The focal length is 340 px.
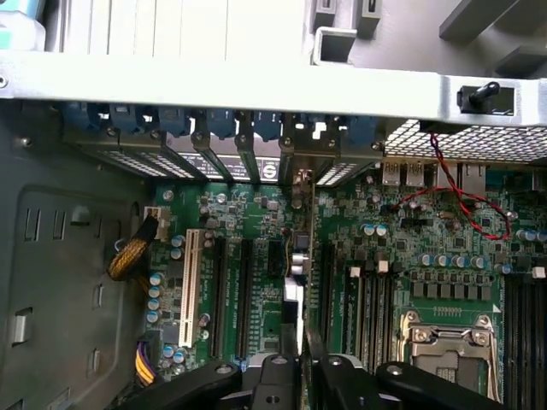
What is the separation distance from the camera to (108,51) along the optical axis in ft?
0.955

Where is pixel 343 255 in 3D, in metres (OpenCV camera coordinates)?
(0.055, 0.036, 0.261)

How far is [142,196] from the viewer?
25.6cm

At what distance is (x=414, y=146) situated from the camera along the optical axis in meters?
0.206

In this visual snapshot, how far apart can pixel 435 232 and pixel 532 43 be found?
190 mm

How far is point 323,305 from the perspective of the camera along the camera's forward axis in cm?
25.5

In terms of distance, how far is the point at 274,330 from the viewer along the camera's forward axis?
25.8cm

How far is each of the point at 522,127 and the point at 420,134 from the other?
6.8 cm

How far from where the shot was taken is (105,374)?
213 millimetres

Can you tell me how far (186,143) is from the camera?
0.731 ft

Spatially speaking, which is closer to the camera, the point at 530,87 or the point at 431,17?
the point at 530,87

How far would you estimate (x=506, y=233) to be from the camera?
10.19 inches

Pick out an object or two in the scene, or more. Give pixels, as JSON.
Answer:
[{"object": "gpu", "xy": [300, 256]}]

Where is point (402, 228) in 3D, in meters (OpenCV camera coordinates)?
(0.101, 0.015, 0.262)

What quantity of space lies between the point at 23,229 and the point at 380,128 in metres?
0.161

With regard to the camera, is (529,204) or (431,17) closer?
(529,204)

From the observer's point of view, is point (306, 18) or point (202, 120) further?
point (306, 18)

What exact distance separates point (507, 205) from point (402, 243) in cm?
8.9
